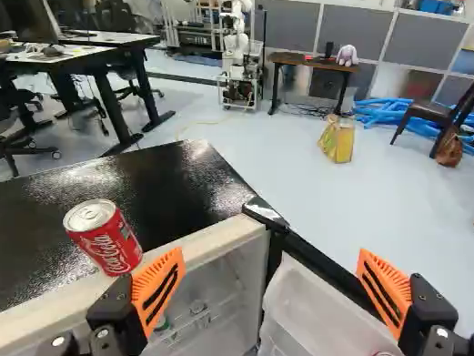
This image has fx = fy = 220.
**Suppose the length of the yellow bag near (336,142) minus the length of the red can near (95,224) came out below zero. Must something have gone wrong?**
Yes

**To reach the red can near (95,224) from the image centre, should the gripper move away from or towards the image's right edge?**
Away from

